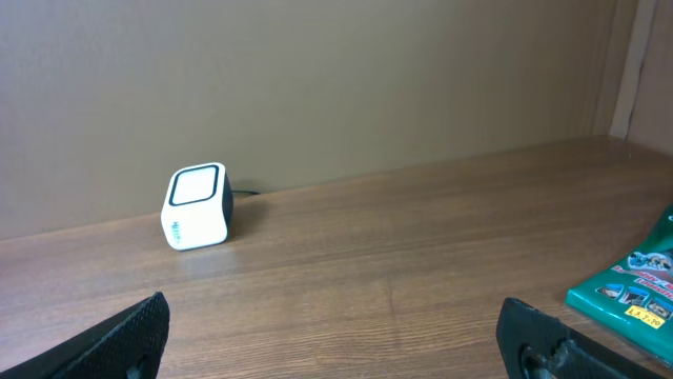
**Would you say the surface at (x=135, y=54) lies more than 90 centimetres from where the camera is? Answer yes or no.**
no

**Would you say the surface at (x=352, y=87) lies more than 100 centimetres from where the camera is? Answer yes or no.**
no

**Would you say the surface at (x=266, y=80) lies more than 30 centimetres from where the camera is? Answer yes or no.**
yes

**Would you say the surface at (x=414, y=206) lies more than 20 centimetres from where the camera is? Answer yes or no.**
yes

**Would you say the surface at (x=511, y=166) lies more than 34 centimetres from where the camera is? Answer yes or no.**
yes

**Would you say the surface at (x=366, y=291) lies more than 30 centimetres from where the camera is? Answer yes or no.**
yes

